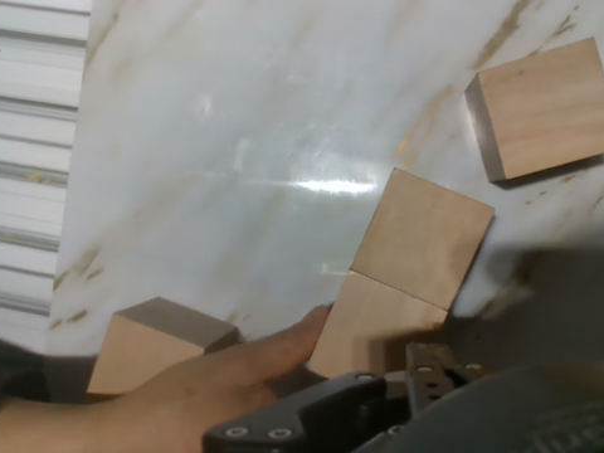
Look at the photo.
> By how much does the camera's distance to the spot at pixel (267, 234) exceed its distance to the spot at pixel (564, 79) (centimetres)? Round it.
9 cm behind.
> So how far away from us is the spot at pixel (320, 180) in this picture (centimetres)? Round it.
It's roughly 37 cm from the lens.
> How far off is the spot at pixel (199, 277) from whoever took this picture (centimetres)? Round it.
Its depth is about 38 cm.
